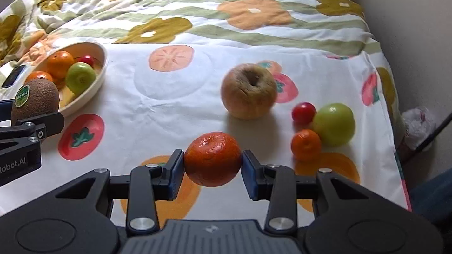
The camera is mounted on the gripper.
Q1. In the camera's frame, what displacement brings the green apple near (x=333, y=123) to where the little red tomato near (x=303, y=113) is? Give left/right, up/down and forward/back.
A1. left 2.4cm; up 1.0cm; forward 3.8cm

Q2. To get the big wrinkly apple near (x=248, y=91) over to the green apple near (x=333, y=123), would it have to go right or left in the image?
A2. right

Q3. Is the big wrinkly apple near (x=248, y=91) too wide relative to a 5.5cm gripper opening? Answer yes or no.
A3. yes

